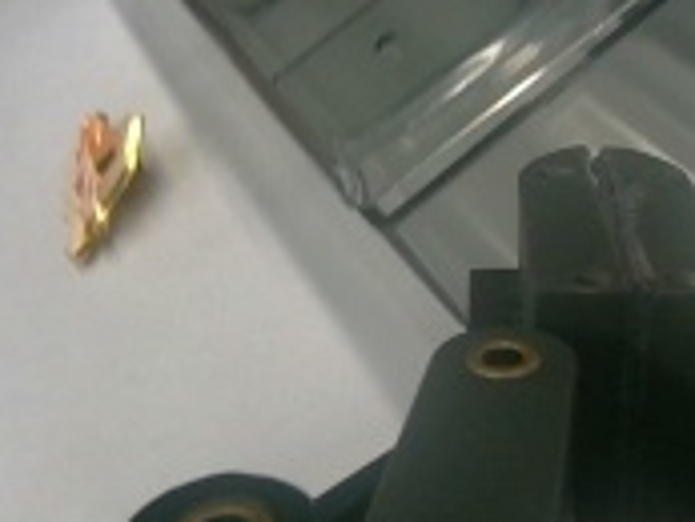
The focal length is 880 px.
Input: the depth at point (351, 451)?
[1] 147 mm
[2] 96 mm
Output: 1
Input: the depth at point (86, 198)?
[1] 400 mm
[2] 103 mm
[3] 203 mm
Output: 3
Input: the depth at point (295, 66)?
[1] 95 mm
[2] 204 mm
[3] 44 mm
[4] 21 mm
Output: 2
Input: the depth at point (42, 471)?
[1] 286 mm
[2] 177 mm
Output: 2
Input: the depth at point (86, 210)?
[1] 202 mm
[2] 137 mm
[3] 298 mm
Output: 1
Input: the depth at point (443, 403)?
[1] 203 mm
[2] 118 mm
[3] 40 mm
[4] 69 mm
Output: 4
